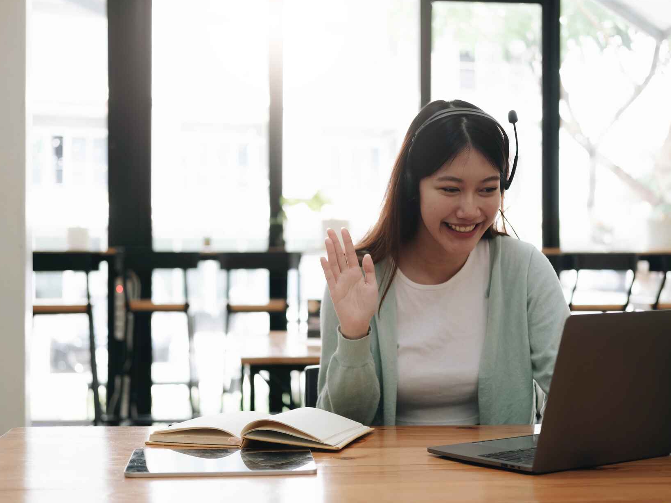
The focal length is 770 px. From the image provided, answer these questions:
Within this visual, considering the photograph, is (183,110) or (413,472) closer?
(413,472)

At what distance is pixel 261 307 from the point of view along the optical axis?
15.1ft

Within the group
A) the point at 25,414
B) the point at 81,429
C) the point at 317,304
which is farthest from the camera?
the point at 317,304

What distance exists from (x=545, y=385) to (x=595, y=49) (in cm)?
470

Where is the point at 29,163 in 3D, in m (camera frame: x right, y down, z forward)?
(-0.99, -0.28, 2.50)

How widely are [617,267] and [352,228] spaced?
5.77 feet

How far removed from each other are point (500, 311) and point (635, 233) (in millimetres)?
4427

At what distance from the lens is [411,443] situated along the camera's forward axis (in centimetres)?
120

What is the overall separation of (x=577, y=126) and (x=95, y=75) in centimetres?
346

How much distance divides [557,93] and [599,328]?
194 inches

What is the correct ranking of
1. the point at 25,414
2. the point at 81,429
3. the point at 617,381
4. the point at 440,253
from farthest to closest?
the point at 25,414
the point at 440,253
the point at 81,429
the point at 617,381

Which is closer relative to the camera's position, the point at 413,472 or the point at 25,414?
the point at 413,472

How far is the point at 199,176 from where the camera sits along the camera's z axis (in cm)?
544

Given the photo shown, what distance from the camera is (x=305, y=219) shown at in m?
5.35

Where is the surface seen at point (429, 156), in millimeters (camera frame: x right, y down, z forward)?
(193, -196, 1575)

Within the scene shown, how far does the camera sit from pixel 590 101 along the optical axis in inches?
223

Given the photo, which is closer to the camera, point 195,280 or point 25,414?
point 25,414

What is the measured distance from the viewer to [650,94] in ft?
18.8

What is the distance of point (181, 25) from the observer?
17.6 ft

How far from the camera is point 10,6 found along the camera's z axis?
244 cm

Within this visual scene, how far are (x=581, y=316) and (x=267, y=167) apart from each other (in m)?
4.58

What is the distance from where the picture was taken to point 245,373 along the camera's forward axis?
411cm

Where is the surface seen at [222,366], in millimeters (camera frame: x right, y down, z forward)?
(-759, 774, 5177)
